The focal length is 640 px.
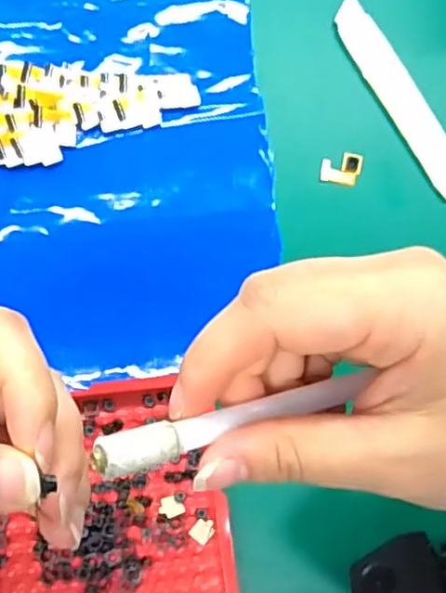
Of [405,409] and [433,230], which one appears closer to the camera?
[405,409]

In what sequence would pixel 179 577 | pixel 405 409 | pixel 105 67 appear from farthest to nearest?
pixel 105 67 > pixel 179 577 > pixel 405 409

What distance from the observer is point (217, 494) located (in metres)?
0.26

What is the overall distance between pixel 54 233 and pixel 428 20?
20.4 centimetres

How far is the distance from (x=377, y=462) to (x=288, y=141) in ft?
0.59

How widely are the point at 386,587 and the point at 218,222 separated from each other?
0.538 ft

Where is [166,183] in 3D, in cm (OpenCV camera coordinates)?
(-2.5, -4.8, 29.1)

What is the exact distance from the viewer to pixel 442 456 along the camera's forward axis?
15.8 centimetres

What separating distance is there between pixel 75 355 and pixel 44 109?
106 millimetres

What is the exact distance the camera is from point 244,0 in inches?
12.39

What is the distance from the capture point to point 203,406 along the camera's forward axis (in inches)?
6.54

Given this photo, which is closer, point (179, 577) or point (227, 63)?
point (179, 577)

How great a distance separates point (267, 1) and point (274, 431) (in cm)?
22.4

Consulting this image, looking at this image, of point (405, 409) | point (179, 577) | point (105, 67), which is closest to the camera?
point (405, 409)

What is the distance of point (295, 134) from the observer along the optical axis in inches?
11.92

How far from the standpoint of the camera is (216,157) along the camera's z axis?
0.968ft

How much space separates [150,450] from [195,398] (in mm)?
18

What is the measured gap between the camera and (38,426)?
156 mm

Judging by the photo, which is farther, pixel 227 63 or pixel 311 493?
pixel 227 63

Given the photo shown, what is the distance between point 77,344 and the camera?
0.27m

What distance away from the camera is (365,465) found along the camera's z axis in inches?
6.36

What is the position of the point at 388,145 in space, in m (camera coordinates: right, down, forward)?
(0.076, -0.068, 0.310)

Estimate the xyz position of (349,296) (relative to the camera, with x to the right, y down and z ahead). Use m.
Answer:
(0.030, 0.001, 0.155)
